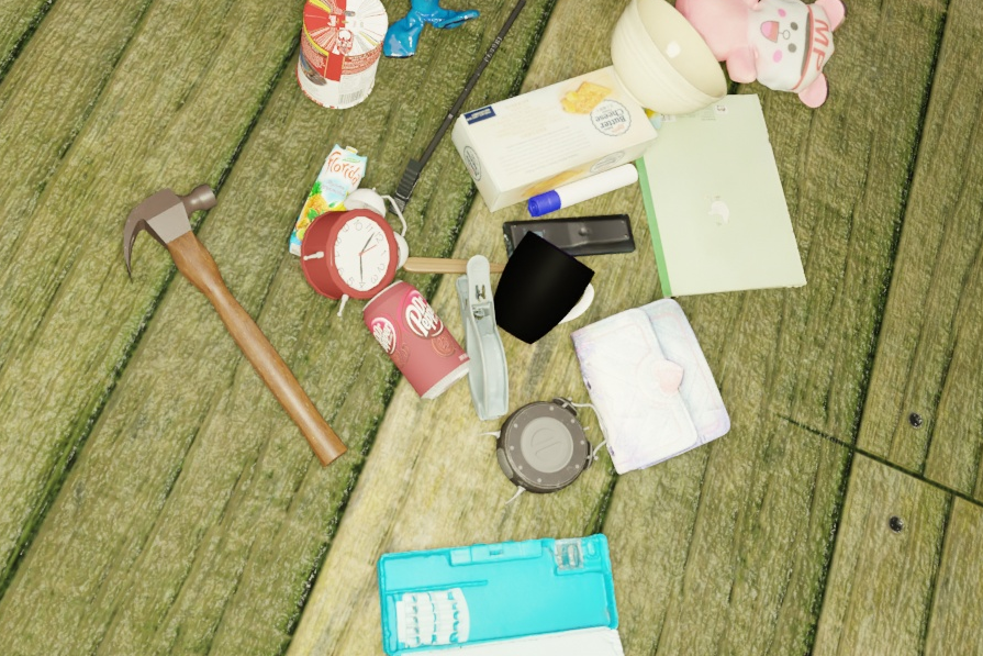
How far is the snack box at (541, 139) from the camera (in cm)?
113.5
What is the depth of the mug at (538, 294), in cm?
106.2
